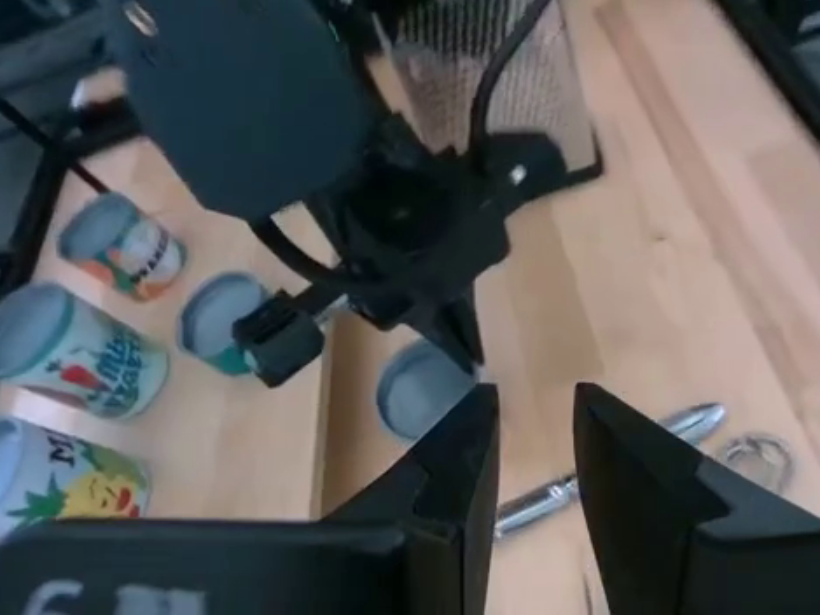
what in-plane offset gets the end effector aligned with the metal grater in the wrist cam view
30 mm left, then 95 mm up.
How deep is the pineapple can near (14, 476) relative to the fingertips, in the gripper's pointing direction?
136 mm.
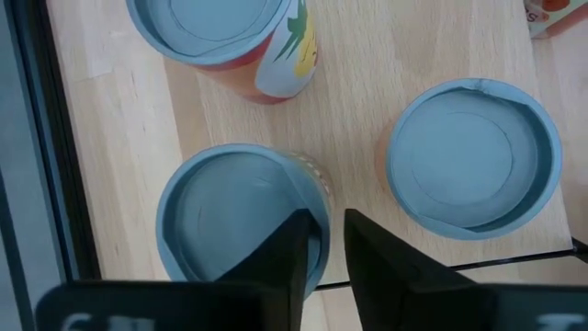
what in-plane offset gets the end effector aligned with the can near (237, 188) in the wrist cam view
33 mm left, then 9 mm up.
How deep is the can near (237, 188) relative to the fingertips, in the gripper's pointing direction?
9 mm.
